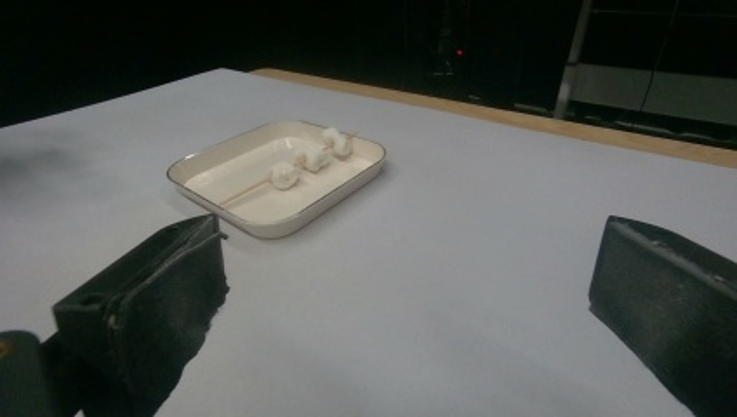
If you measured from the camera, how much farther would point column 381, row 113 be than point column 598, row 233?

20.4 cm

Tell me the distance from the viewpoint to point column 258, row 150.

38.4 cm

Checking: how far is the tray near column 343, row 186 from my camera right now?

28.8 cm

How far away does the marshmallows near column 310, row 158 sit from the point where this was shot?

35.7 cm

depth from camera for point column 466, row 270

23.5 cm

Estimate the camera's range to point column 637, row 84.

138.1 cm

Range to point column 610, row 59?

139.5 cm

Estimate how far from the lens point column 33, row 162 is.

38.5 cm

